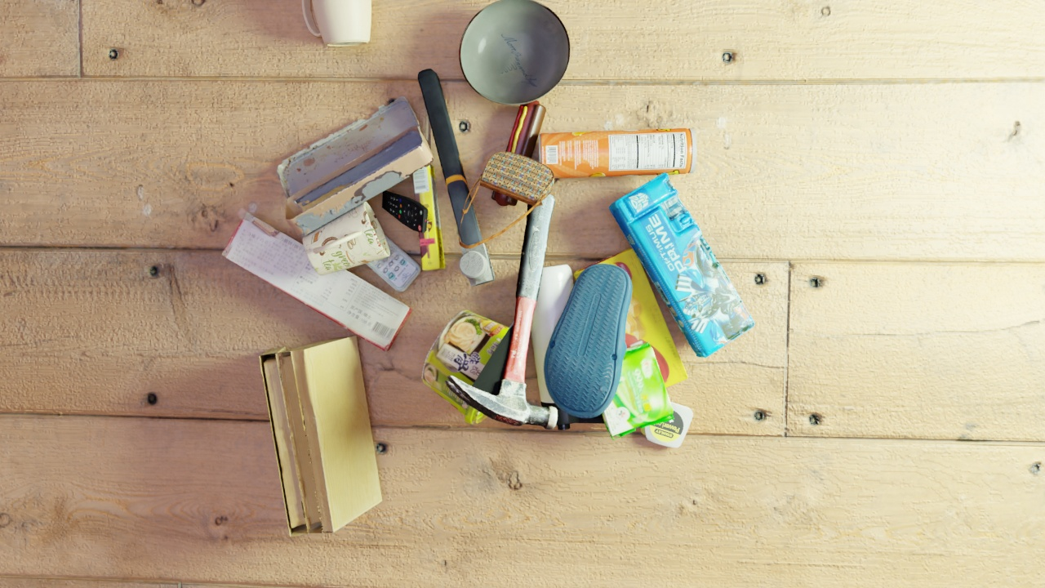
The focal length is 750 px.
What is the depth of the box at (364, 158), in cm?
103.8
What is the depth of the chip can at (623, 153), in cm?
103.6
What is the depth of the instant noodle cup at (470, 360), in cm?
102.4
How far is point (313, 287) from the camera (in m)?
1.05
